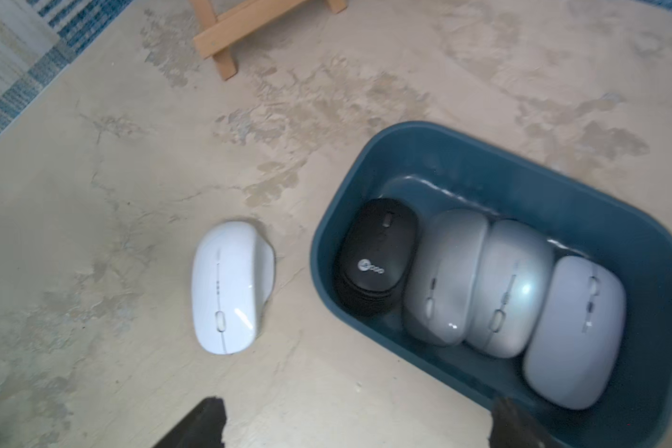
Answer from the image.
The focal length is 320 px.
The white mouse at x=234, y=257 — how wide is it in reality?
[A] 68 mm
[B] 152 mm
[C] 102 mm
A
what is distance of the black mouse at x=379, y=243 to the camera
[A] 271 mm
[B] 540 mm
A
